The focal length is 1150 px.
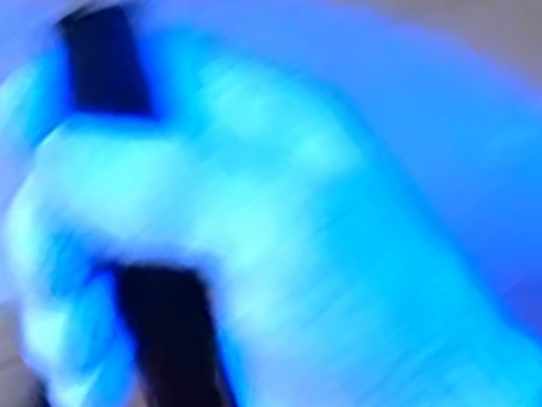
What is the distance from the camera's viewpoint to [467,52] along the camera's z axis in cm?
48.4

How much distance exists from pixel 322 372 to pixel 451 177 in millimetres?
214

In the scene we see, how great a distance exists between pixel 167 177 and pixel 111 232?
19 millimetres

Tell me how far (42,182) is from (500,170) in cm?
25.0

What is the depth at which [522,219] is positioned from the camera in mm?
475

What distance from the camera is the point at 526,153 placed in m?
0.479

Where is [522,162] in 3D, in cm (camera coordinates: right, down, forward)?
(10.5, -1.7, 47.9)

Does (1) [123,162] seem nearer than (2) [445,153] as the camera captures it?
Yes

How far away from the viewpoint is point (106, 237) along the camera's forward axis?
0.280m

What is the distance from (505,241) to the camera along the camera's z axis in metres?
0.474

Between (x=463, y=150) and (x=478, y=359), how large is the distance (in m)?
0.198

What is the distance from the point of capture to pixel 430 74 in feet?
1.579

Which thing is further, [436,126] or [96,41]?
[436,126]

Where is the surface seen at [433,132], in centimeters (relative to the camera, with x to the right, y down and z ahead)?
(6.7, -3.0, 47.9)

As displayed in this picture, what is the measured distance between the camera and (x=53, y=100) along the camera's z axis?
28.9 centimetres

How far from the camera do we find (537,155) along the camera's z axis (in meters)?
0.479

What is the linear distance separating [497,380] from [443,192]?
191 mm

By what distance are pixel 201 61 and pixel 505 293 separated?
0.705ft

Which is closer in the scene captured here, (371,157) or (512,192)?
(371,157)

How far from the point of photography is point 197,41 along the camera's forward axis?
30.7cm

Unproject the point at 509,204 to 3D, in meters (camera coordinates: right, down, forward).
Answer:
(0.099, 0.000, 0.476)
